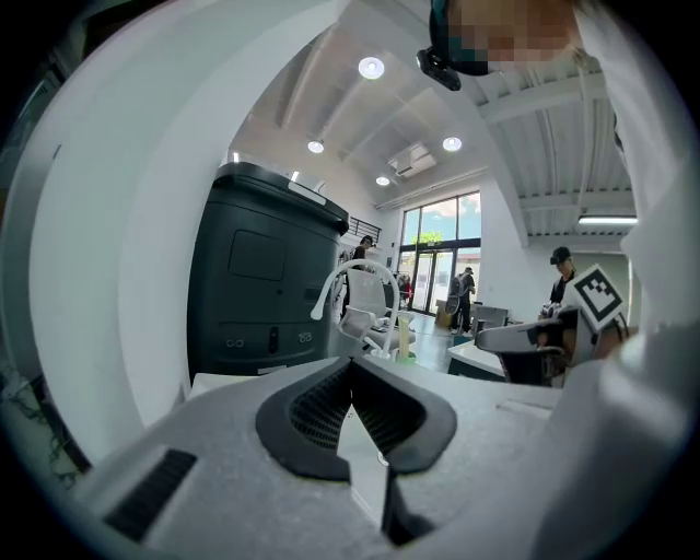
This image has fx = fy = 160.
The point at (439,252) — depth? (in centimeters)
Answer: 514.5 cm.
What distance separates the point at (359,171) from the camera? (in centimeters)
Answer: 582.2 cm.
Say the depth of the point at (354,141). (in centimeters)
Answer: 443.4 cm.
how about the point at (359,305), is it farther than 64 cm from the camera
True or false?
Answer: True.
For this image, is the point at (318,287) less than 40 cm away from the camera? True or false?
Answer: False.
